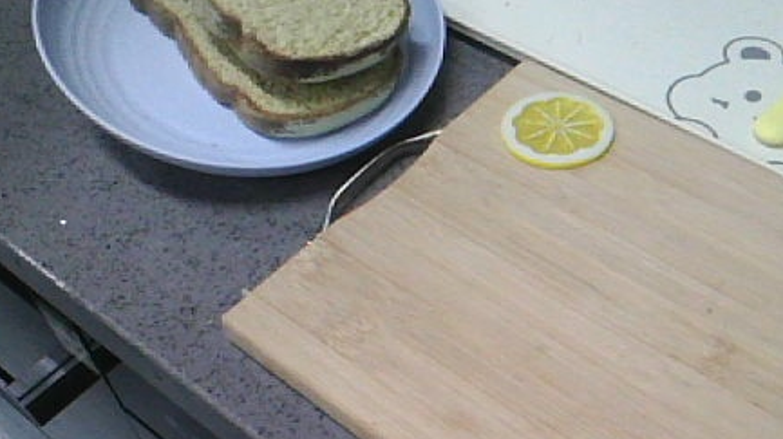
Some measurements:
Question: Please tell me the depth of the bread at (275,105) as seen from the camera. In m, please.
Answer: 0.477 m

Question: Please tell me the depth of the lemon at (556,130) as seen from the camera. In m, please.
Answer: 0.467 m

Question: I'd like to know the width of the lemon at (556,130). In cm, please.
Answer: 5.8 cm

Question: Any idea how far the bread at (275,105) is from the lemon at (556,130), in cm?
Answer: 14.9 cm

